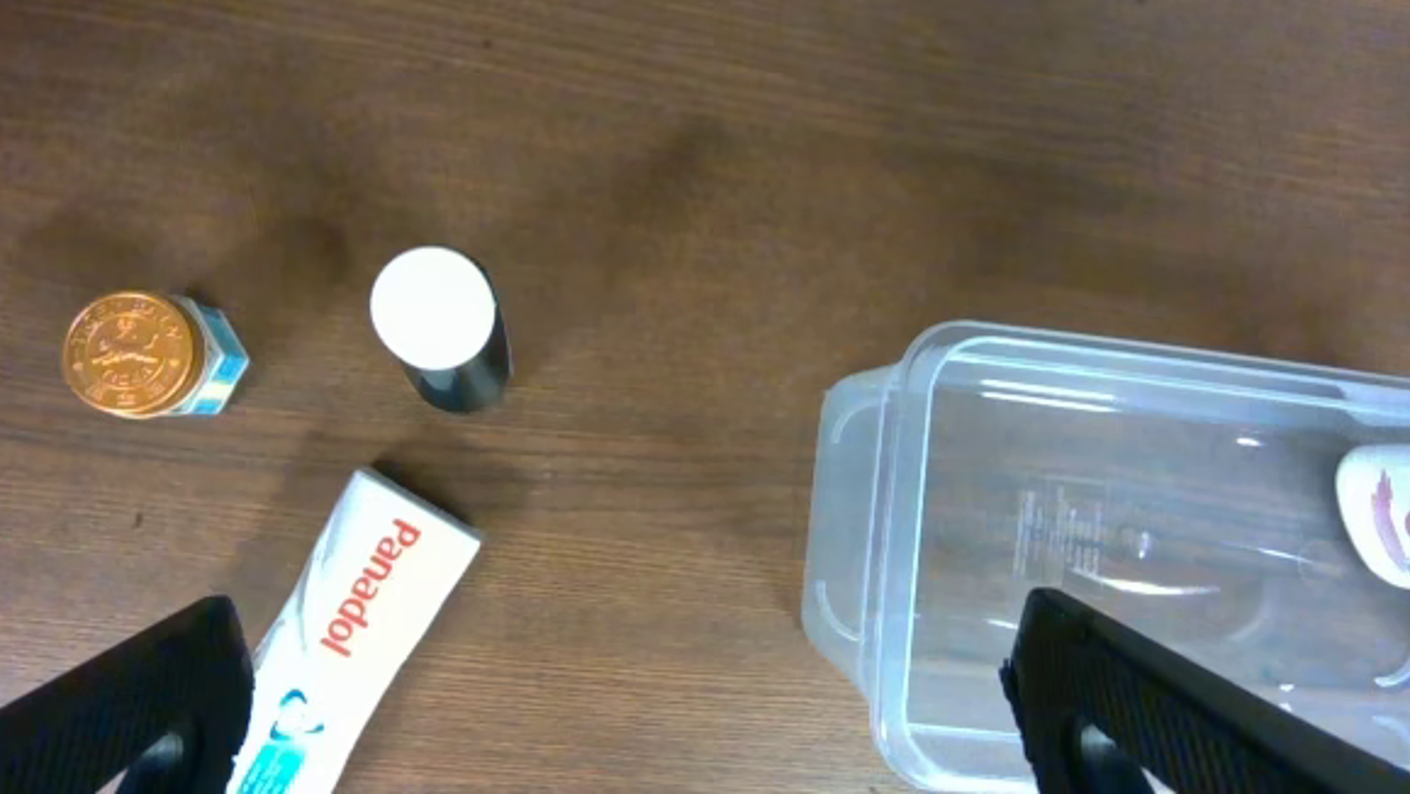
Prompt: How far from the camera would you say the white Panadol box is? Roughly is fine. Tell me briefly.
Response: 263 mm, roughly.

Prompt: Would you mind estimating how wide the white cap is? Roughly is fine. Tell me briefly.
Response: Somewhere near 30 mm.

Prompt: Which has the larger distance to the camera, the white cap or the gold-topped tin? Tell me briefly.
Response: Looks like the gold-topped tin.

